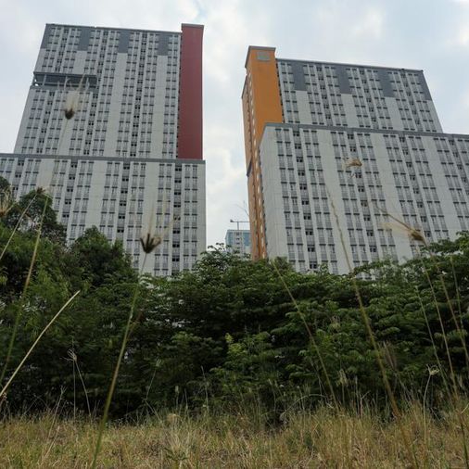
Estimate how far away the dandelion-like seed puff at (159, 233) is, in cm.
131.9
